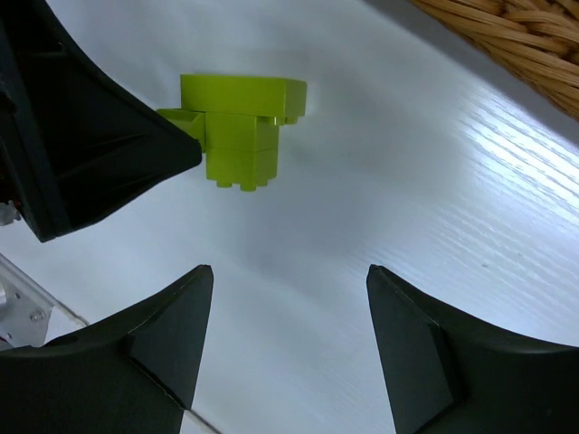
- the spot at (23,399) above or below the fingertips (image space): Below.
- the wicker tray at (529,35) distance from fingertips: 11.9cm.
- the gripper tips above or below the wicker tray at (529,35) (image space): Below.
